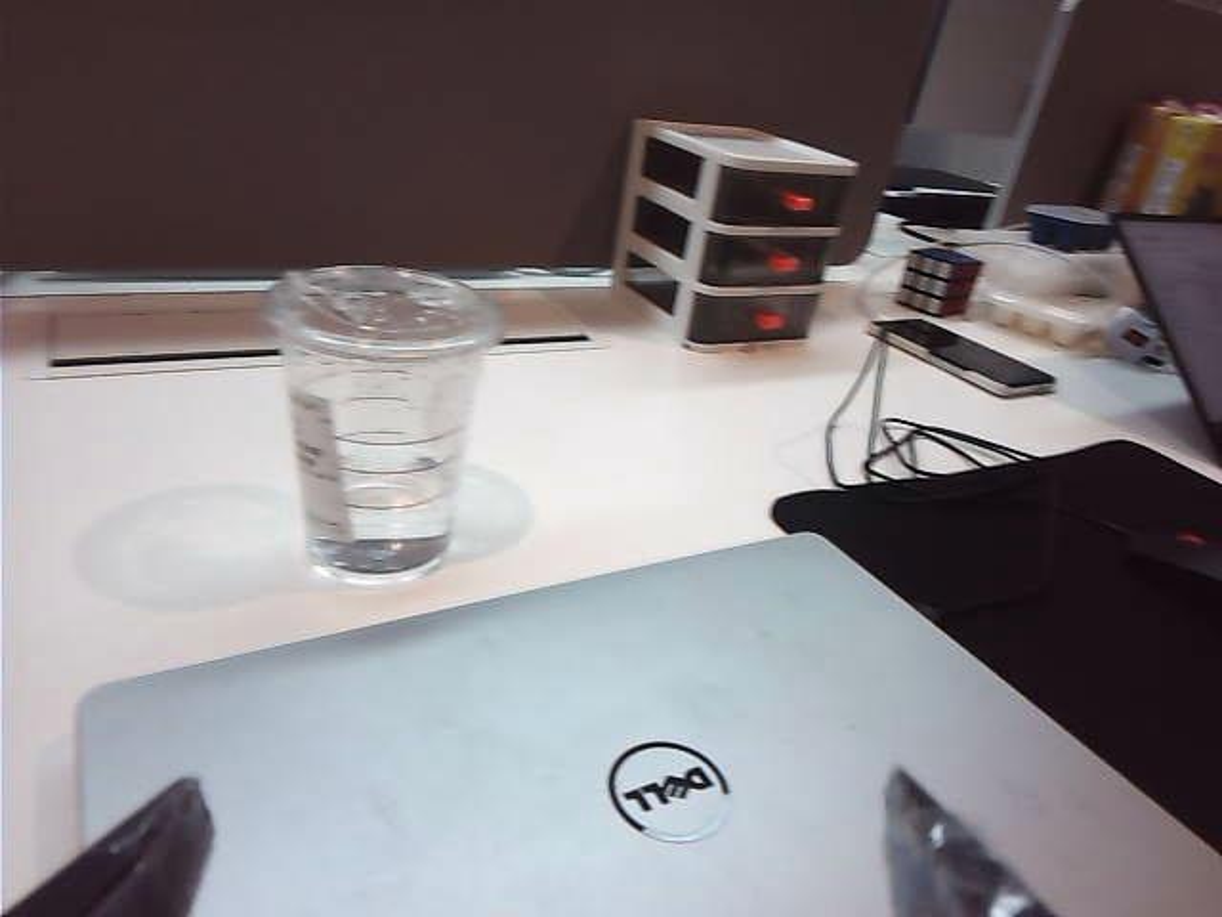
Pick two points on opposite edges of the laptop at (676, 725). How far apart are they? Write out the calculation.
True span ≈ 34.4 cm
Edge pixels: (79, 725), (1053, 725)
Apparent span = 1053 - 79 = 974 px
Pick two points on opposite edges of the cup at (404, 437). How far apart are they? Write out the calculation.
True span ≈ 13.9 cm
Edge pixels: (372, 266), (430, 570)
Apparent span = √((430 - 372)² + (570 - 266)²) = 309 px
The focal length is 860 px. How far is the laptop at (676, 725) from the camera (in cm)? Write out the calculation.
Distance from the camera = focal length × true span / apparent span = 860 × 34.4 / 974 = 30.4 cm
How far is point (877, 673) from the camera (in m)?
0.351
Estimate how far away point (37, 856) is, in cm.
25.2
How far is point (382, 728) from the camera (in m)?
0.290
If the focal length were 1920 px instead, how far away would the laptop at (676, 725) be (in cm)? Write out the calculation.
Distance from the camera = focal length × true span / apparent span = 1920 × 34.4 / 974 = 67.8 cm
